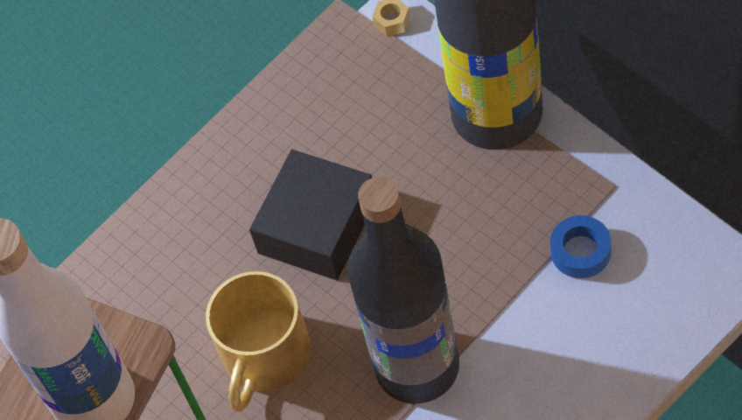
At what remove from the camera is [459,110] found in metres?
1.651

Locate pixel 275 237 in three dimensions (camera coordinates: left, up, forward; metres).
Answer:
(0.087, -0.025, 1.611)

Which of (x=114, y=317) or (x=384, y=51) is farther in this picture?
(x=384, y=51)

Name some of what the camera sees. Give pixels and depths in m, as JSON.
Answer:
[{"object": "bottle", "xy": [402, 300], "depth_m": 1.400}]

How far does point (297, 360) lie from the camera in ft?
5.155

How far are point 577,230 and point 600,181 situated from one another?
6.3cm

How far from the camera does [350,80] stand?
5.720 ft

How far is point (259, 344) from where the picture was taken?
160.8 centimetres

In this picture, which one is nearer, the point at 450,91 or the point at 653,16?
the point at 450,91

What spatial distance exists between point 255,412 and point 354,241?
0.611ft

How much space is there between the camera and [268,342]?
1608mm

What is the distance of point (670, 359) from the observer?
5.118 ft

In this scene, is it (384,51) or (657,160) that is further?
(657,160)

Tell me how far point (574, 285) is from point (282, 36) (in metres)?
1.064

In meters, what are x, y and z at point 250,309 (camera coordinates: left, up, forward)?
(0.109, -0.090, 1.615)

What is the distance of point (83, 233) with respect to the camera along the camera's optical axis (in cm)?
244.7

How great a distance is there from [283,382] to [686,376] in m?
0.354

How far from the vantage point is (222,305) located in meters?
1.577
